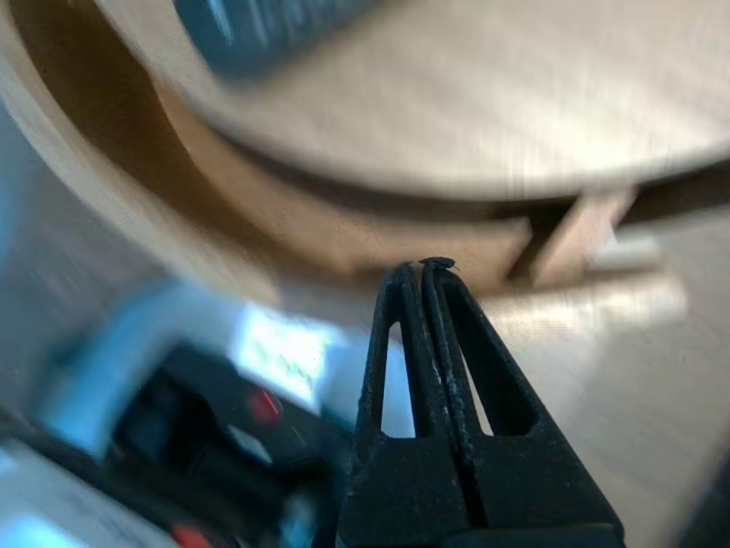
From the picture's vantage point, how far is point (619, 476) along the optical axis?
68.8 cm

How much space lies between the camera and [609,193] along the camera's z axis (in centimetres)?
16.8

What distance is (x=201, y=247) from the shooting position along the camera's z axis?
0.162 m

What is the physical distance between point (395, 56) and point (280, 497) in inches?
19.45

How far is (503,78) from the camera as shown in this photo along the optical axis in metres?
0.162

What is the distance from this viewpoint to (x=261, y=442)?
518 millimetres

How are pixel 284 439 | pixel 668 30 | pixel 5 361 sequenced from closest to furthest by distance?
pixel 668 30 → pixel 284 439 → pixel 5 361

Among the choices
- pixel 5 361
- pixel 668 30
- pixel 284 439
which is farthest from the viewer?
pixel 5 361

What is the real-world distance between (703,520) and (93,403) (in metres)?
0.795

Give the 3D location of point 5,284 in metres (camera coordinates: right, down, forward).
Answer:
(-0.674, 0.019, 0.868)

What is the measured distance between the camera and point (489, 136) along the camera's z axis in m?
0.167

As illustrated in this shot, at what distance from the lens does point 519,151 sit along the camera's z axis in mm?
164

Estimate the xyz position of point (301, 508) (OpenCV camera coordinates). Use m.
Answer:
(-0.070, 0.256, 0.525)

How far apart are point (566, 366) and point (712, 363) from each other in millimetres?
180

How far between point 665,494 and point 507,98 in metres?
0.720

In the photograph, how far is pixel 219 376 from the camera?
529mm

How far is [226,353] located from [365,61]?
0.420 metres

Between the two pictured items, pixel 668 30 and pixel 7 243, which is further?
pixel 7 243

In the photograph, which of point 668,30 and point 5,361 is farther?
point 5,361

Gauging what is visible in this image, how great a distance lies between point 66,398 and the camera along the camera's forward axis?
1.874 ft

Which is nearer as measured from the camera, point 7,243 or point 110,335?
point 110,335

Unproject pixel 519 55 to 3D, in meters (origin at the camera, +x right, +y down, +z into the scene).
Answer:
(0.050, -0.071, 0.161)

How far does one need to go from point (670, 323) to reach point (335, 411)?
0.483 metres
